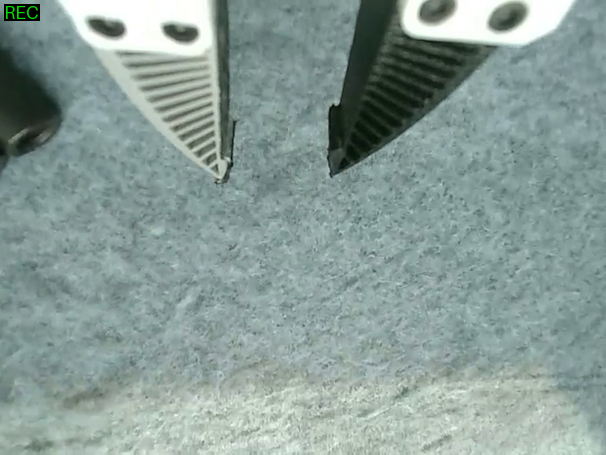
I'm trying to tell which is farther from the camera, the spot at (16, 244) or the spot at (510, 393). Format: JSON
{"value": "spot at (510, 393)"}

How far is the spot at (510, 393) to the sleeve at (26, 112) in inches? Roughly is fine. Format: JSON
{"value_in": 8}

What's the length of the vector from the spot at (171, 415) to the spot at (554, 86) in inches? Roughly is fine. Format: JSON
{"value_in": 7}

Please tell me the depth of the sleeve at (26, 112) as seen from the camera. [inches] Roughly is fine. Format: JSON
{"value_in": 5}

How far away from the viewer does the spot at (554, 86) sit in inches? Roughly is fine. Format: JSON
{"value_in": 6}

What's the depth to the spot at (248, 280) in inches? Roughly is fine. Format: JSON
{"value_in": 6}

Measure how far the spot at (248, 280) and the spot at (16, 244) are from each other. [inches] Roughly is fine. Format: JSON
{"value_in": 3}

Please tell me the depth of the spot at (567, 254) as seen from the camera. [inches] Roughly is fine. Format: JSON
{"value_in": 7}

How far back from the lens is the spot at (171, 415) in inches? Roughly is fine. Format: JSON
{"value_in": 6}

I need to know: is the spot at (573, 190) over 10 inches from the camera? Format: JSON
{"value": false}

